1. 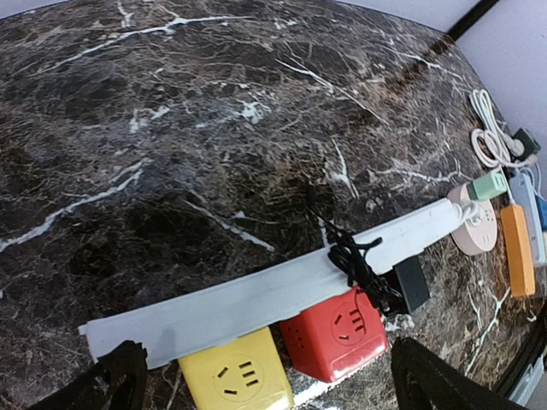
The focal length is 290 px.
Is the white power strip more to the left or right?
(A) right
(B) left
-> B
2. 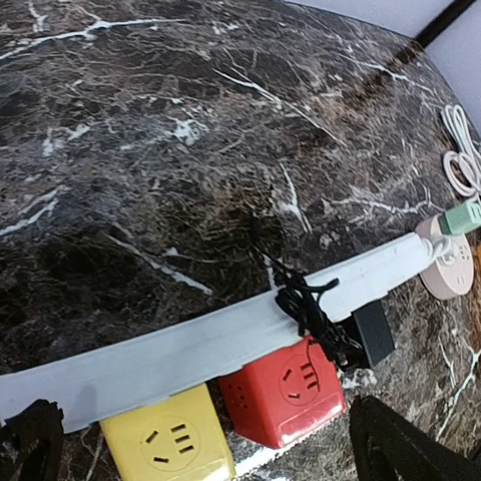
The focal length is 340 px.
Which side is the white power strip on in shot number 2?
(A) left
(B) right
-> A
